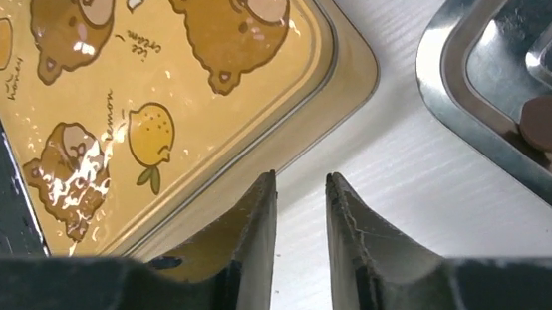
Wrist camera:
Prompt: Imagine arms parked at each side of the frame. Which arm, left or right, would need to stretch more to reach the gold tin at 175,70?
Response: Right.

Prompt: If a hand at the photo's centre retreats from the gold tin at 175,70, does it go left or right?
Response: Right.

